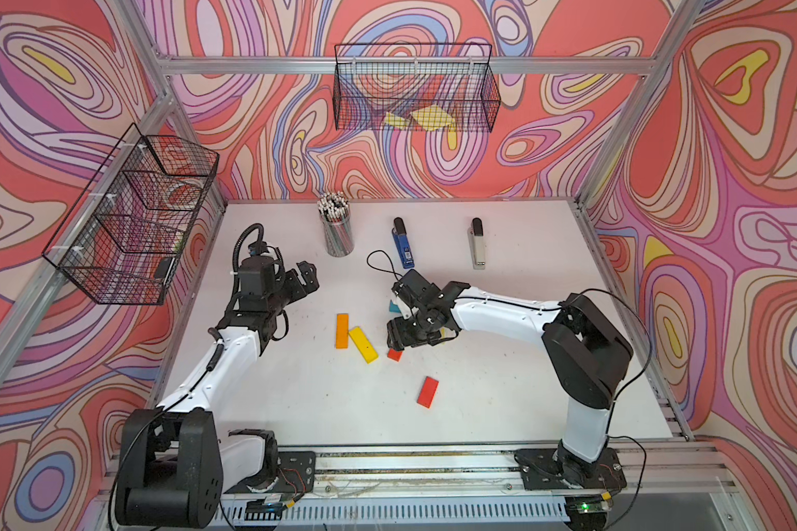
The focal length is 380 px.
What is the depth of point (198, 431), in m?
0.41
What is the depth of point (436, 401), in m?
0.84
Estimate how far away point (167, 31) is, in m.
0.86
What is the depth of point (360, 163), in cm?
115.9
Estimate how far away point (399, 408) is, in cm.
83.5
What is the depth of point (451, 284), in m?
0.71
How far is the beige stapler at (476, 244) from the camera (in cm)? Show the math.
Edge pixels: (474, 219), (479, 270)
Physical span ≈ 15.0 cm
Span in the image = √((479 − 474)² + (270 − 219)²) = 51 px
Distance = focal length × physical span ÷ span in the image = 380 × 15.0 ÷ 51 = 111.8 cm
